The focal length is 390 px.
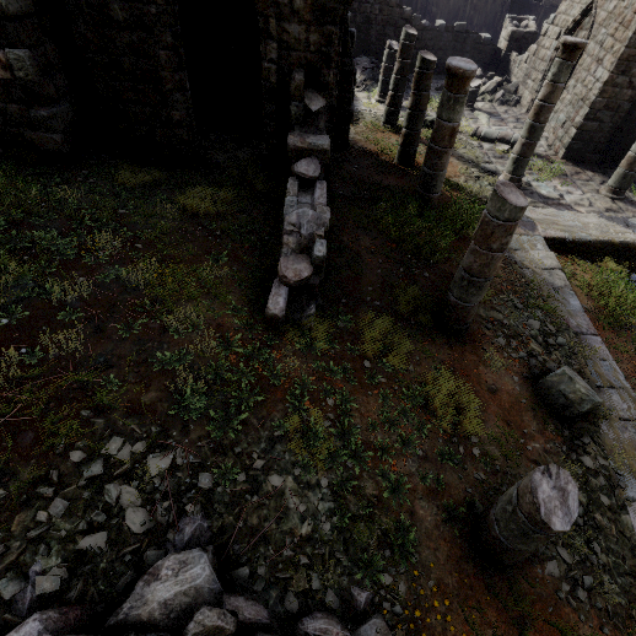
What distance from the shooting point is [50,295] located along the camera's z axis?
16.2ft

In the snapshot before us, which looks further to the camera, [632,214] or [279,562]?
[632,214]

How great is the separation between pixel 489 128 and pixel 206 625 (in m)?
18.0

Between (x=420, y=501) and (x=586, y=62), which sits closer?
(x=420, y=501)

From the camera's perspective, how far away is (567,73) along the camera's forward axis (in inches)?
379

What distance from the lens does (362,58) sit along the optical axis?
1919 cm

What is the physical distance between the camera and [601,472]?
5614 mm

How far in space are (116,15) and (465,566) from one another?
31.9 ft

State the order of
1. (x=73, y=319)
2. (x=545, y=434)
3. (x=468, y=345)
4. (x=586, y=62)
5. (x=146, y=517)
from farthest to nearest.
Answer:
1. (x=586, y=62)
2. (x=468, y=345)
3. (x=545, y=434)
4. (x=73, y=319)
5. (x=146, y=517)

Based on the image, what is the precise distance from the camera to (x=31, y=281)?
497 cm

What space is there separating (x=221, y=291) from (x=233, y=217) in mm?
2053

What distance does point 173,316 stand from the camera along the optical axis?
17.0ft

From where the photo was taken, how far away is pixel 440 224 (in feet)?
28.1

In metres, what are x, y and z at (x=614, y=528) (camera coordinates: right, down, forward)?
(3.90, 2.76, 5.11)

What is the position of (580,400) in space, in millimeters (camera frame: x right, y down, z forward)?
(3989, 1250, 5868)

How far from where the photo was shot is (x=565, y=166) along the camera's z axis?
44.7 feet

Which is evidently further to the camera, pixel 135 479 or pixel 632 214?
pixel 632 214

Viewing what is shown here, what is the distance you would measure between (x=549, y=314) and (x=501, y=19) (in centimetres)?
2533

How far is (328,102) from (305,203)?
2418mm

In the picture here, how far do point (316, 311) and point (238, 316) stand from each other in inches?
42.9

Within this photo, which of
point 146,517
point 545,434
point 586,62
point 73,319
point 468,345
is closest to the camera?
point 146,517

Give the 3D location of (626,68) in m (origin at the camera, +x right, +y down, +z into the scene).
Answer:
(9.65, -7.82, 11.66)

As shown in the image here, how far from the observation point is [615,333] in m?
8.04
